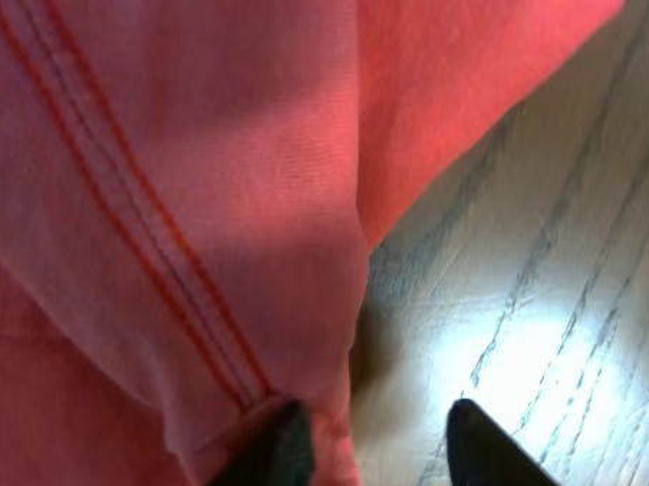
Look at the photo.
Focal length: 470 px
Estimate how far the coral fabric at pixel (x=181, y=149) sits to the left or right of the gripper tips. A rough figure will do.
Left: 0.03 metres.
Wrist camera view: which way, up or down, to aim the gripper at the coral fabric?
Up.
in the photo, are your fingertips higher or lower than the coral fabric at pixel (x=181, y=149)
Lower.
